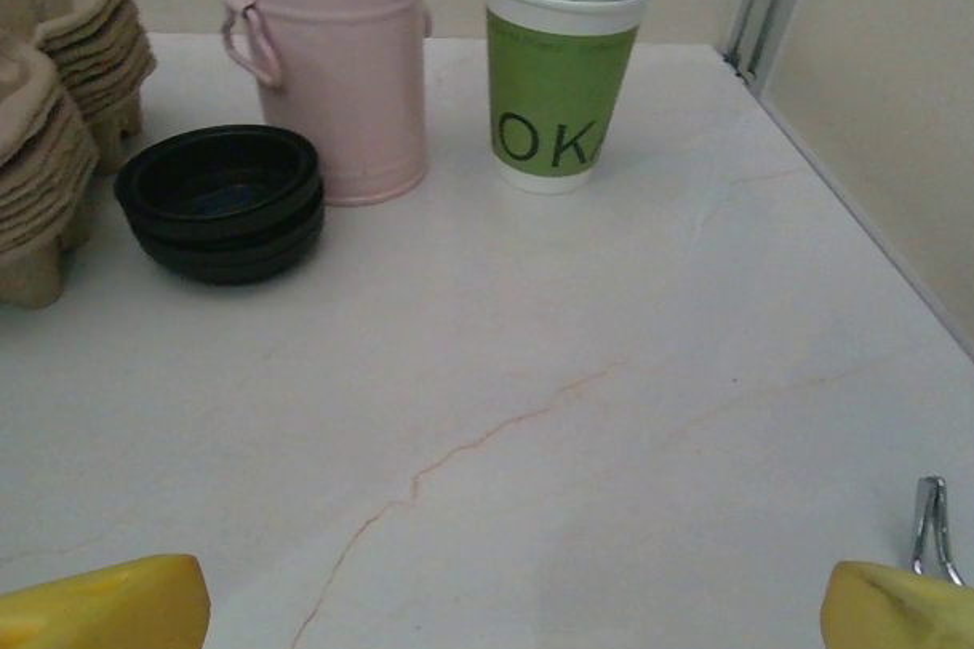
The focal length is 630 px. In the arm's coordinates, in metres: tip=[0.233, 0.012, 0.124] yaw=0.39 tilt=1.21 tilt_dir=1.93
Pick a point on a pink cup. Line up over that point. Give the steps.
Pink cup: at (336, 53)
Where the gripper would land: below the picture
Offset right in the picture ≈ -0.083 m
Offset up in the picture ≈ 0.263 m
Picture right, in the arm's axes = (cos(yaw), sin(yaw)) = (cos(0.39), sin(0.39)) = (0.925, 0.380)
Picture up, in the arm's axes = (-sin(yaw), cos(yaw)) = (-0.380, 0.925)
Move = offset right · picture right + offset up · picture up = -0.083 · (0.925, 0.380) + 0.263 · (-0.380, 0.925) = (-0.177, 0.212) m
Target = tip + move = (0.233, 0.012) + (-0.177, 0.212) = (0.056, 0.224) m
Length of the move = √((-0.177)² + 0.212²) = 0.276 m
Lined up to begin with (within 0.02 m)? 0.276 ≥ 0.02, so no
